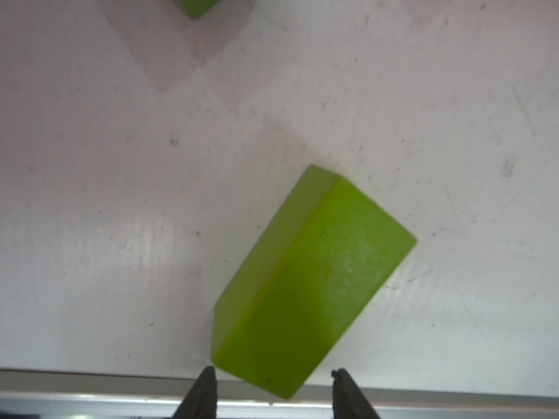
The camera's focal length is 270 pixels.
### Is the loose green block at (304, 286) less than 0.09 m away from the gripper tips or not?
yep

